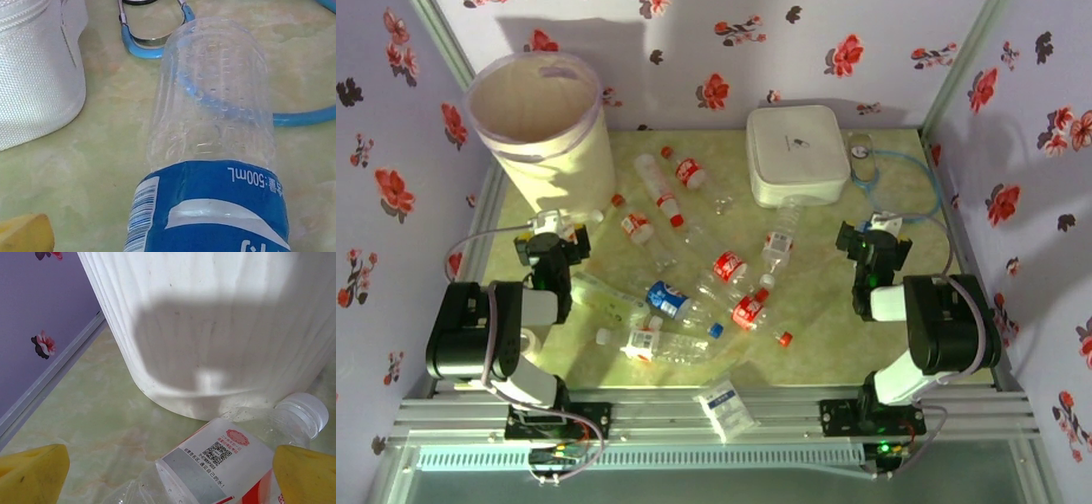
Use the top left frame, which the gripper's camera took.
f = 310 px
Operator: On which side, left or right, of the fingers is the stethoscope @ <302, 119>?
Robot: right
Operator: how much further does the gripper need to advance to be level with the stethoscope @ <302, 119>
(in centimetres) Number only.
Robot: 11.6
